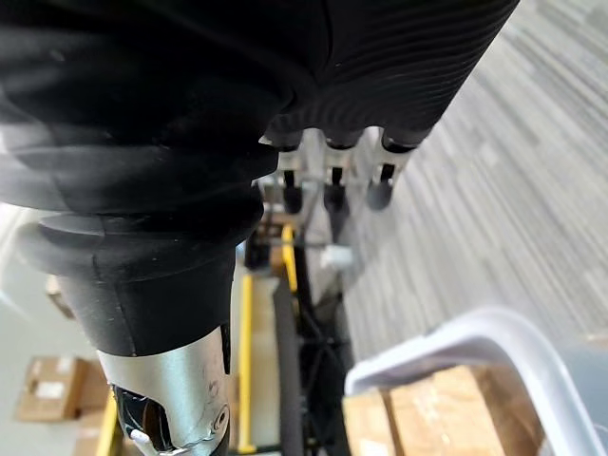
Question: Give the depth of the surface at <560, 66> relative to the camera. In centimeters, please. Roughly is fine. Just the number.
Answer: 63

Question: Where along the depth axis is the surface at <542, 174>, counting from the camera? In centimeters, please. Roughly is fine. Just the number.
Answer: 66

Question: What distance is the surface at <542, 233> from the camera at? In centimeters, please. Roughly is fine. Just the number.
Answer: 65

